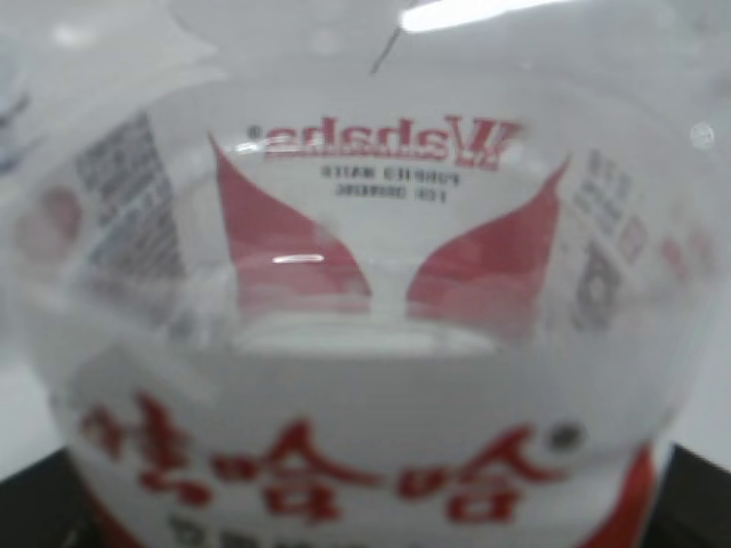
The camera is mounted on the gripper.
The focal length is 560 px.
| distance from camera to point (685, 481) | 6.8cm |
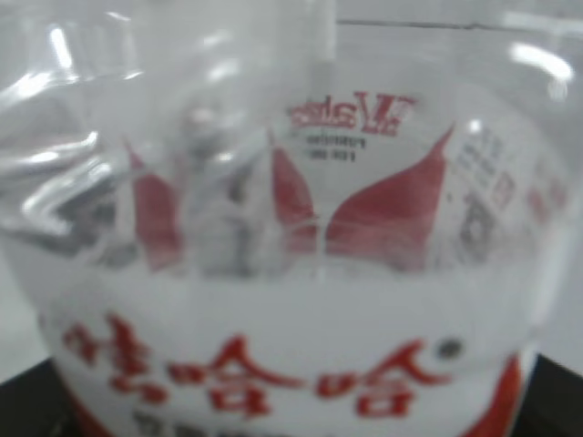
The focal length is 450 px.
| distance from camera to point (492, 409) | 6.4cm |
